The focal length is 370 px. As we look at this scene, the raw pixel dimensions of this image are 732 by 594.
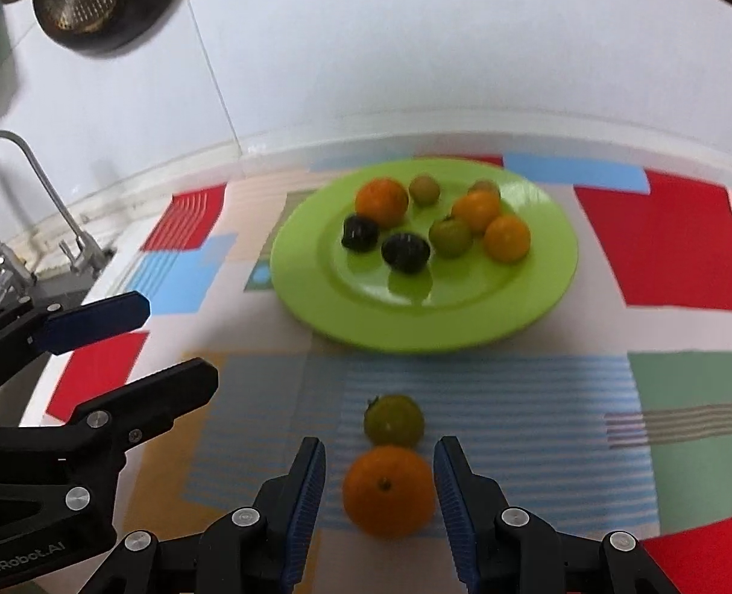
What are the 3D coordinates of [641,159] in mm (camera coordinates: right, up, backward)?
(281, 156, -290)

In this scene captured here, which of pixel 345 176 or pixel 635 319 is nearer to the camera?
pixel 635 319

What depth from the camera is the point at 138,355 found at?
254 mm

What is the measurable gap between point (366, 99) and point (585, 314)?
27.6 centimetres

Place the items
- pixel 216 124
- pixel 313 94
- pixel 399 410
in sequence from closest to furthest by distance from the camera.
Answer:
pixel 399 410 < pixel 313 94 < pixel 216 124

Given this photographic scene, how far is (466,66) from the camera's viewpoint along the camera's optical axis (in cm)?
28.8

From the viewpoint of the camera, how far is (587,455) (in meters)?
0.148

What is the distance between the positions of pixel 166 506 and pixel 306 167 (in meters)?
0.331

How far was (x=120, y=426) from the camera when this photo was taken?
0.089 m

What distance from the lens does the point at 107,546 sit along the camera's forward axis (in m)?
0.060

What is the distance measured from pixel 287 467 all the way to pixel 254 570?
0.121 metres

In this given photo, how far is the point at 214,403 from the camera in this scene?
0.211 meters

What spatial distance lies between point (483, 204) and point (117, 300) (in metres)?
0.229

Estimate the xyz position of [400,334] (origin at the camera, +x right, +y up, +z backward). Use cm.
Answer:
(1.9, -2.0, -20.2)

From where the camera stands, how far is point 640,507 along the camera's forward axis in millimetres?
121

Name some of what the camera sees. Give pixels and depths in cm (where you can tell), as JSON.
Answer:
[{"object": "curved tap", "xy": [45, 177]}, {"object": "green plate", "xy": [434, 337], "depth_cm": 19.4}, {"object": "green fruit", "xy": [393, 420], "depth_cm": 16.1}]

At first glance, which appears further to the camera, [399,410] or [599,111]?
[599,111]

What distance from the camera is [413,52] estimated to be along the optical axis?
287 millimetres
